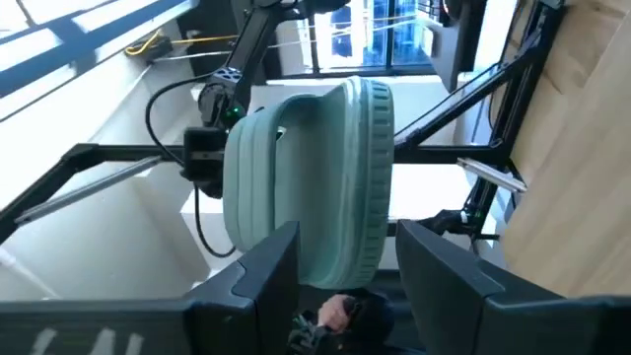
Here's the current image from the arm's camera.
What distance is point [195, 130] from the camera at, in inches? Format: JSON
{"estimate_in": 13.9}

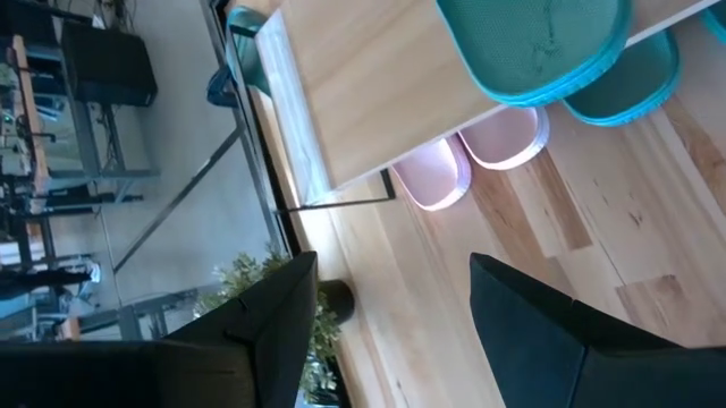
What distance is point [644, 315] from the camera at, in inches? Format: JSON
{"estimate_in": 12.0}

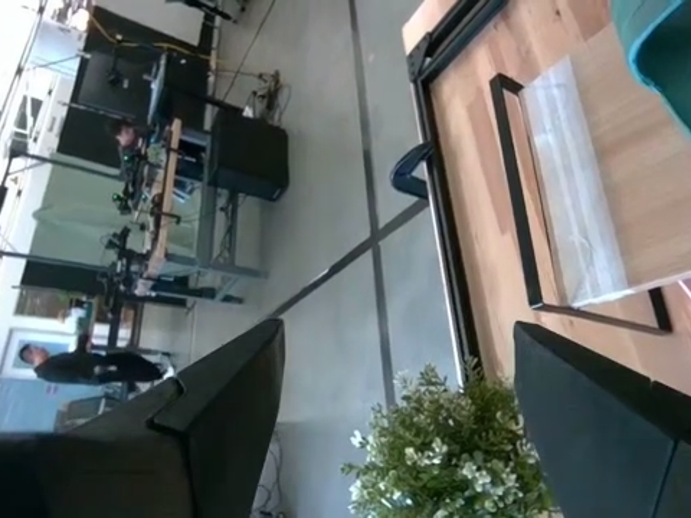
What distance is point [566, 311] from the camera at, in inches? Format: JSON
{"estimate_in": 12.8}

